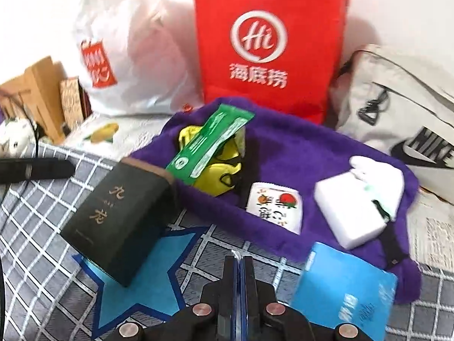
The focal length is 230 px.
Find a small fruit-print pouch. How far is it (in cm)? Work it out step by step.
Position in the image: (275, 207)
Edges: (249, 192), (302, 214)
Size in pixels = √((302 − 249)² + (214 − 192)²) = 57 px
Real size ≈ 6.9 cm
Depth = focal length × real size ÷ size in pixels = 230 × 6.9 ÷ 57 = 27.8 cm
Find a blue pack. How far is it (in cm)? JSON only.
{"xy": [347, 298], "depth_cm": 15.6}
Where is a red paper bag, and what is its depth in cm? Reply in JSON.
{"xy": [267, 41], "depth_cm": 27.9}
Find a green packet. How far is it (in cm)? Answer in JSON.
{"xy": [211, 143], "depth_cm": 27.6}
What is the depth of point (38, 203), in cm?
28.2
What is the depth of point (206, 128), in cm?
29.4
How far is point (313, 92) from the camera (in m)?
0.31
